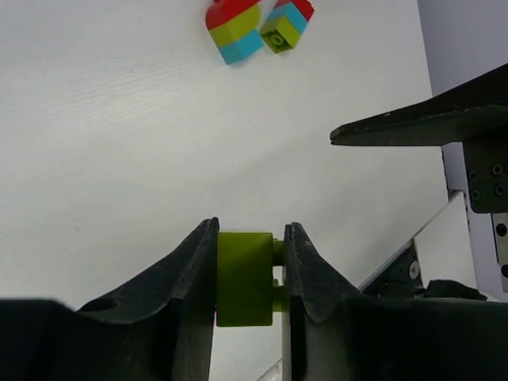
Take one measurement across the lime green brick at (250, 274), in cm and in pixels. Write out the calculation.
True size ≈ 3.0 cm
Endpoints: (250, 232), (250, 326)
Size in the image = 326 - 232 = 94 px
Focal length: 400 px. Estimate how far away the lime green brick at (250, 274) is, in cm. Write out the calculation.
Distance = focal length × true size / size in the image = 400 × 3.0 / 94 = 12.8 cm
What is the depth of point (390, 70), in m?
0.593
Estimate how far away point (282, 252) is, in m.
0.131
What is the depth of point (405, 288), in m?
0.583
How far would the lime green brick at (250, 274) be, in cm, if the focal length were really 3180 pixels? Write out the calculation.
Distance = focal length × true size / size in the image = 3180 × 3.0 / 94 = 101.5 cm
